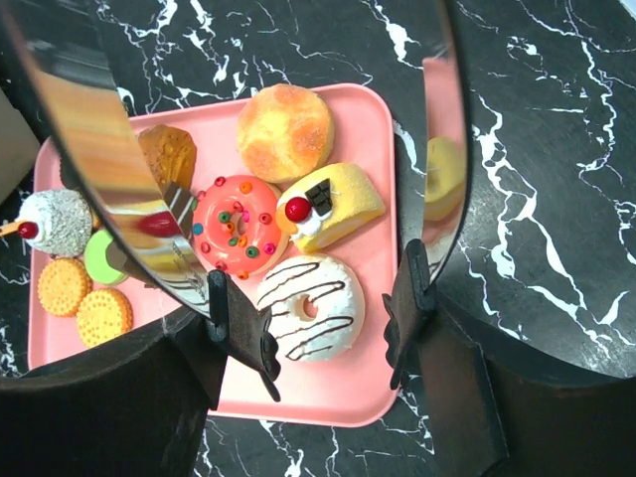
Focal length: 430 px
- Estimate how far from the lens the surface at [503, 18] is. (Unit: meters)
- 0.263 m
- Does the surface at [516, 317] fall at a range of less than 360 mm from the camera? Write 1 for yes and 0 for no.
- 1
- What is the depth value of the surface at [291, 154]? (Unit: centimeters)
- 26.8 cm
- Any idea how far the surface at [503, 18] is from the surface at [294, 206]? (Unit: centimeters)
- 17.9 cm
